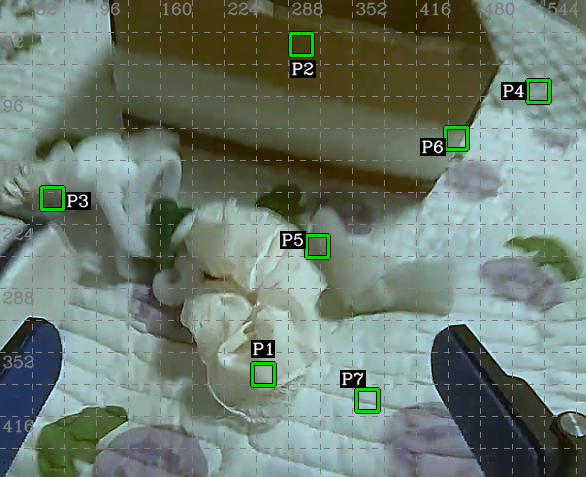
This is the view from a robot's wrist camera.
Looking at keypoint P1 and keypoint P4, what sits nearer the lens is keypoint P1.
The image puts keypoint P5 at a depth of 0.234 meters.
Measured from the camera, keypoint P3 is 0.229 meters away.
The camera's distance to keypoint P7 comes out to 0.169 meters.
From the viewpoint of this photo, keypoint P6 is 0.250 meters away.
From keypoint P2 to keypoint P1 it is 0.153 meters.
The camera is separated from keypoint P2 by 0.209 meters.
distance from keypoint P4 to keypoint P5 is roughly 0.307 meters
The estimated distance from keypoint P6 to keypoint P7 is 0.159 meters.
